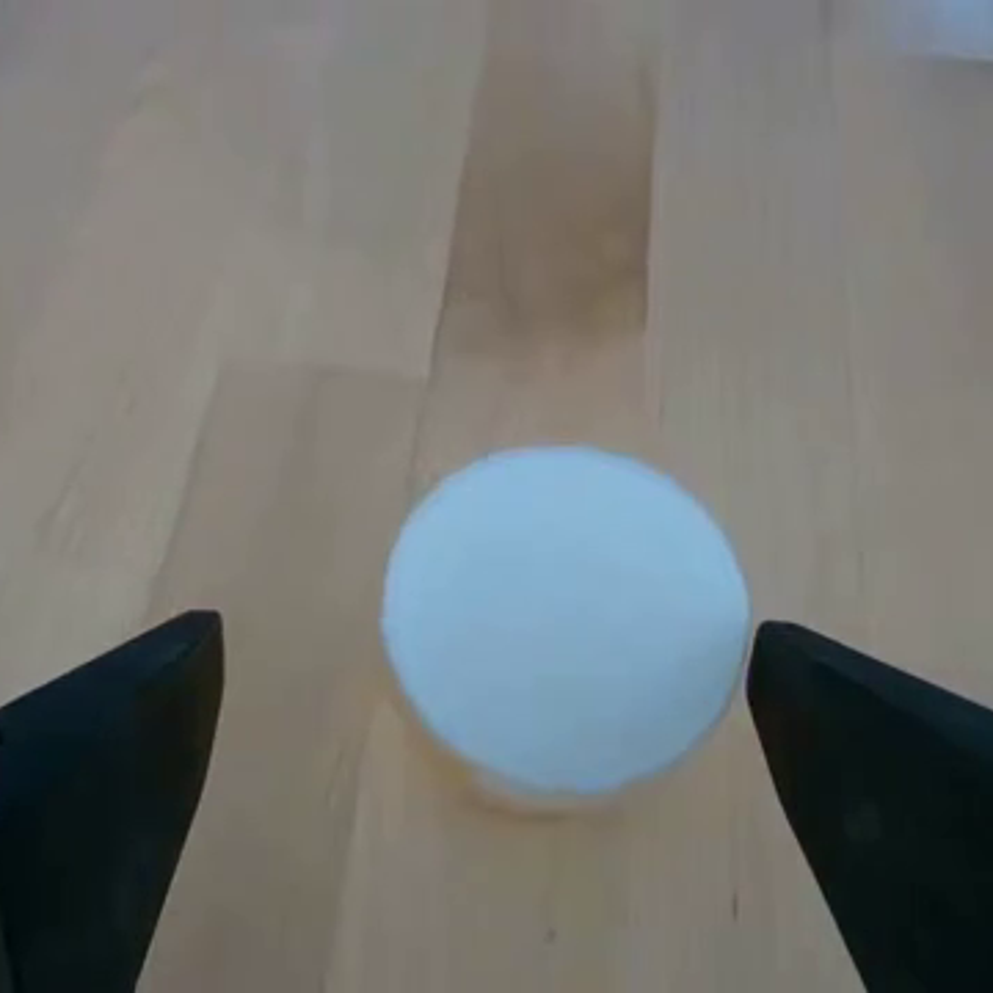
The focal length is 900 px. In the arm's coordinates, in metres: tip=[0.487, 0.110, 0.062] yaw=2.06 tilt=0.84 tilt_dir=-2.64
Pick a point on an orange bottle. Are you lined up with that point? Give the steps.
Orange bottle: at (566, 624)
Spot straight below the gripper: (490, 660)
Gap right in the picture ≈ 0.010 m
Gap up in the picture ≈ 0.005 m
Picture right, in the arm's axes = (cos(yaw), sin(yaw)) = (cos(2.06), sin(2.06)) = (-0.470, 0.883)
Picture up, in the arm's axes = (-sin(yaw), cos(yaw)) = (-0.883, -0.470)
Move = gap right × picture right + gap up × picture up = 0.010 × (-0.470, 0.883) + 0.005 × (-0.883, -0.470) = (-0.009, 0.006) m
Goal = tip + move = (0.487, 0.110) + (-0.009, 0.006) = (0.478, 0.116) m
Length of the move = √((-0.009)² + 0.006²) = 0.011 m
Lined up (within 0.02 m)? 0.011 < 0.02, so yes
